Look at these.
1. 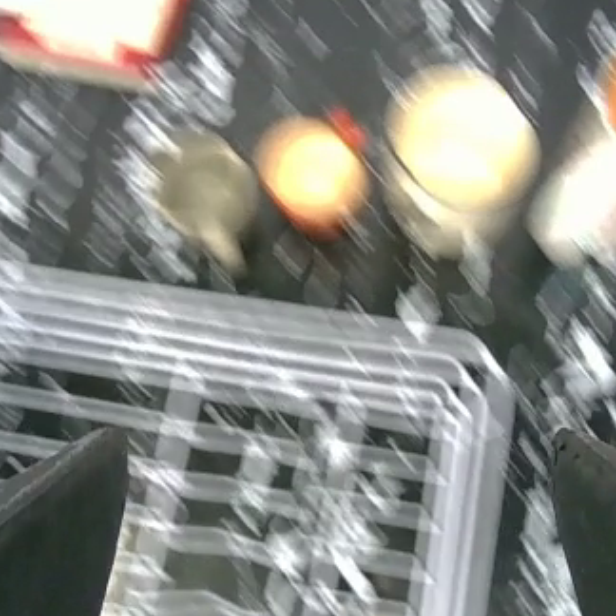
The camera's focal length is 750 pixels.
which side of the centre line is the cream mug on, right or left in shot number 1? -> right
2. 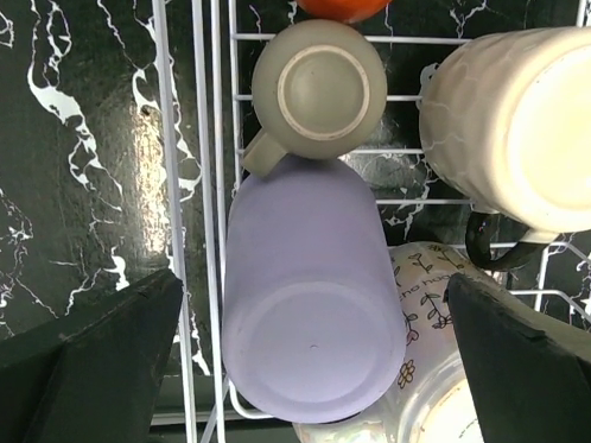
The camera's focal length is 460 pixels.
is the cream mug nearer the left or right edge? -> right
